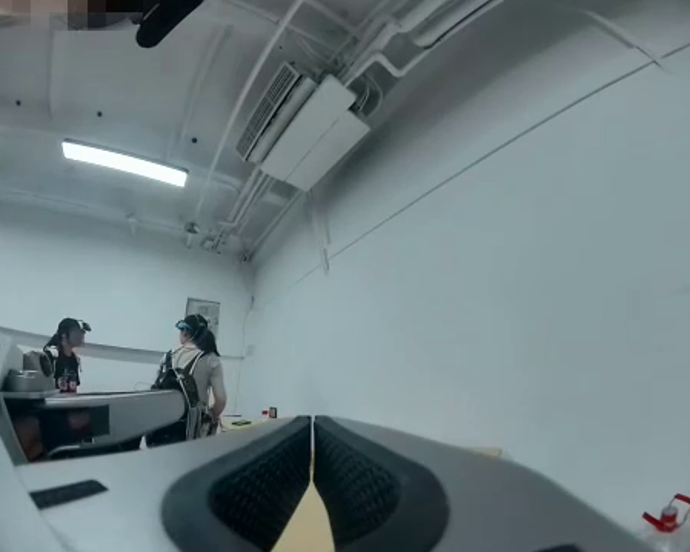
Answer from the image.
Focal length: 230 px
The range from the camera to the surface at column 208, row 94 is 1.7 m.
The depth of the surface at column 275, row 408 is 2.2 m.
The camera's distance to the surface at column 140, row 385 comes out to 2.0 m.
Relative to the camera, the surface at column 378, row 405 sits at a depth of 1.3 m.
